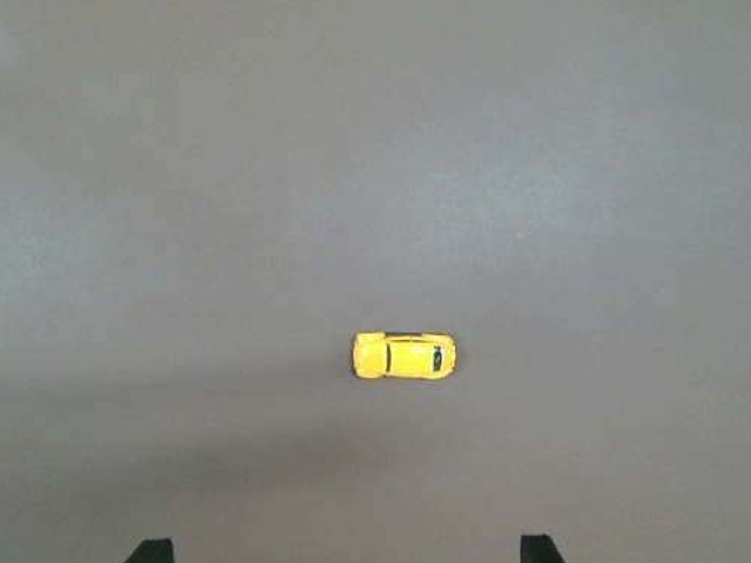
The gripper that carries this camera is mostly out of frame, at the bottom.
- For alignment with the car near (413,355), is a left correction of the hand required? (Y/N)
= N
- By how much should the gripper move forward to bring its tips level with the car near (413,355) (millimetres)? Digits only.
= 437
